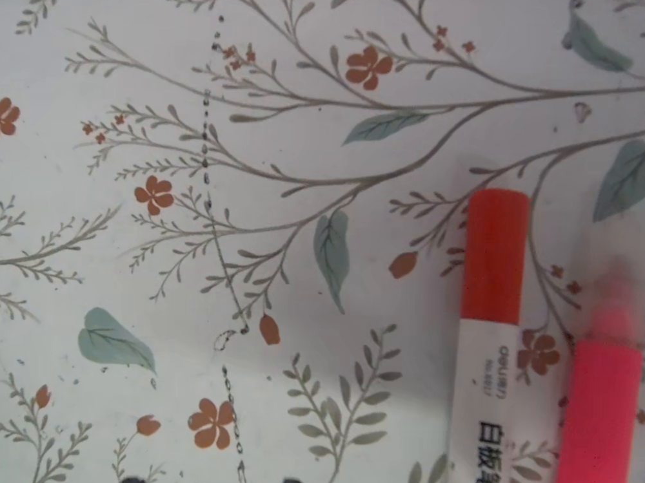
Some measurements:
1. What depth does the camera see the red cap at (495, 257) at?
Roughly 150 millimeters.
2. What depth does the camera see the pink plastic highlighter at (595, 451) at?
Roughly 147 millimeters.
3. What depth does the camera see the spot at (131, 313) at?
Roughly 148 millimeters.
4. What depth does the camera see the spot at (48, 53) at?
Roughly 160 millimeters.
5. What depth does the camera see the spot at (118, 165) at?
Roughly 155 millimeters.
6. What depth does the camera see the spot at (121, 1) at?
Roughly 166 millimeters.
